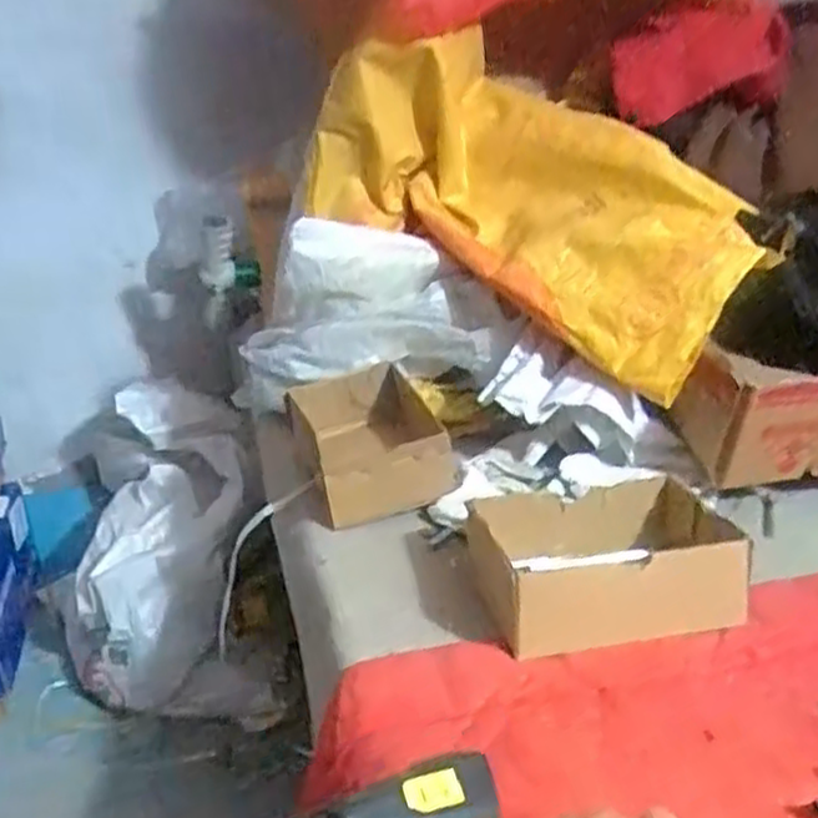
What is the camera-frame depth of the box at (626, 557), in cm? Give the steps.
Edge pixels: (477, 583), (752, 543)
Real size parallel to the image plane ~ 21.7 cm
Size in pixels = sqrt((752 - 477)**2 + (583 - 543)**2) = 278 px
Focal length ~ 870 px
Distance = focal length * real size / size in pixels = 870 * 21.7 / 278 = 67.9 cm
